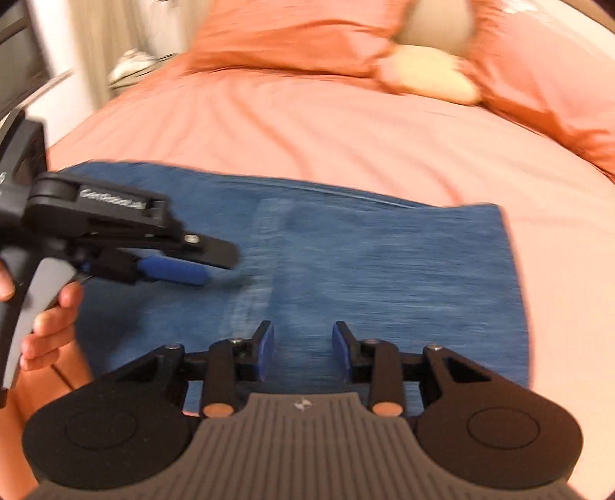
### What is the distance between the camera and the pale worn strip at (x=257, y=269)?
25.2 centimetres.

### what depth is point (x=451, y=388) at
6.1 centimetres.

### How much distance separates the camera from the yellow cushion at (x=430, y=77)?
48.3 centimetres.

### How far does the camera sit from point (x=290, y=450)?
4.5 centimetres.

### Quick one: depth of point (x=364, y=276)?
24.9 centimetres.

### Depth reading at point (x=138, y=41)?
104.7 centimetres.

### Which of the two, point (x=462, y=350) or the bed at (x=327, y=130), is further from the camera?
The bed at (x=327, y=130).

